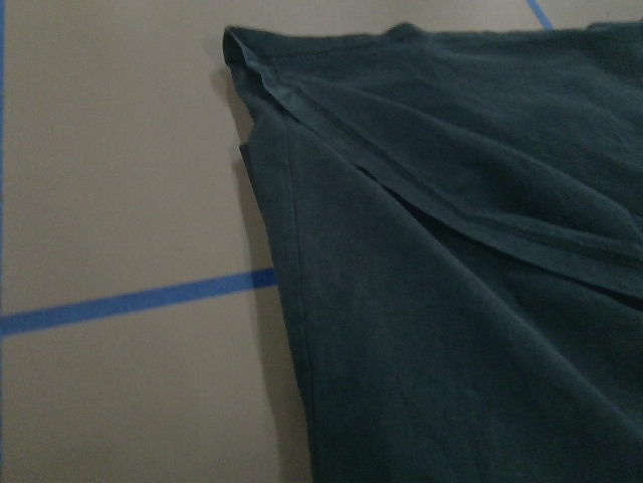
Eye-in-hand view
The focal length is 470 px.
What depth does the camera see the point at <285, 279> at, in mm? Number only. 232
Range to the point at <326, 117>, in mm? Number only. 282
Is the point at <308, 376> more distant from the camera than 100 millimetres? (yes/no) yes
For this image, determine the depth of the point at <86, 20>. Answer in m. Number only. 0.289
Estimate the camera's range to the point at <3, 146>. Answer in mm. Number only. 240
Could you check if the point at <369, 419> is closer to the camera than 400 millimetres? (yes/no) yes
